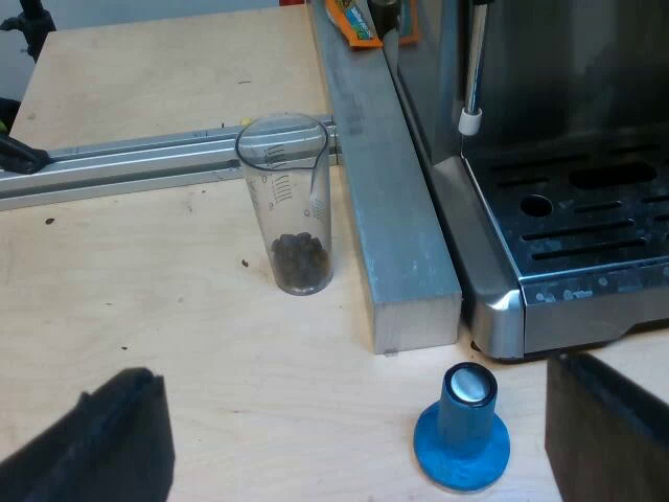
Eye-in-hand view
estimated 3D distance, the orange packet at [351, 23] to the espresso machine at [564, 199]: 24.9 cm.
the metal rail at [125, 167] camera range: 48.4 cm.
3D distance between the blue tamper at [463, 427] and the metal rail at [125, 167]: 32.5 cm.
farther from viewpoint the blue tamper at [463, 427] vs the espresso machine at [564, 199]: The espresso machine.
the long metal bar at [389, 199] / the drip tray at [585, 220] distance: 11.8 cm.
real distance point [141, 278] to point [141, 47]: 31.2 cm.
the orange packet at [351, 23] z-depth: 52.9 cm.
camera-to-point [308, 21] distance: 65.7 cm.
